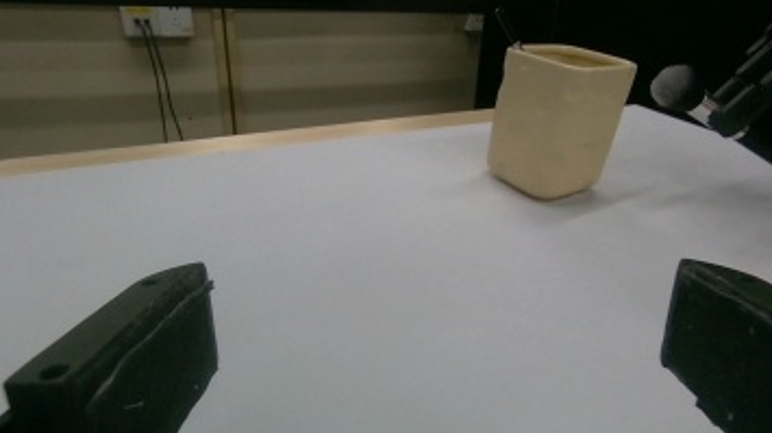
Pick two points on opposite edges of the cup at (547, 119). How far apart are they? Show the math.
True size ≈ 9.8 cm
Endpoints: (496, 107), (614, 136)
Size in the image = √((614 − 496)² + (136 − 107)²) = 122 px
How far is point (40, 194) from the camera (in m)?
0.336
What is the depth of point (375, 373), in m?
0.223
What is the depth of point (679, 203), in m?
0.414
